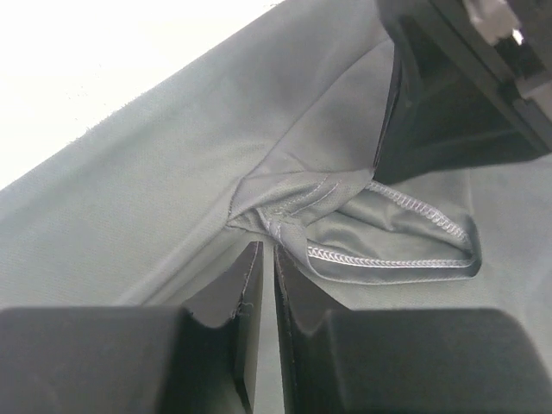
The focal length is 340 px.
[request] camera to point (149,261) distance pls
Round it.
[reply] Roughly 18 centimetres.
[request] depth of point (530,285)
Round it.
[reply] Roughly 21 centimetres.
[request] Depth reading at point (340,38)? Round it.
[reply] Roughly 21 centimetres.
[request] Compute the depth of point (229,14) in camera coordinates. Round it.
[reply] Roughly 21 centimetres.
[request] Please estimate how far point (229,14) lies from point (530,285). Round it.
[reply] Roughly 25 centimetres.
[request] Is point (169,90) in front of point (473,139), as seen from the camera?
[reply] No.
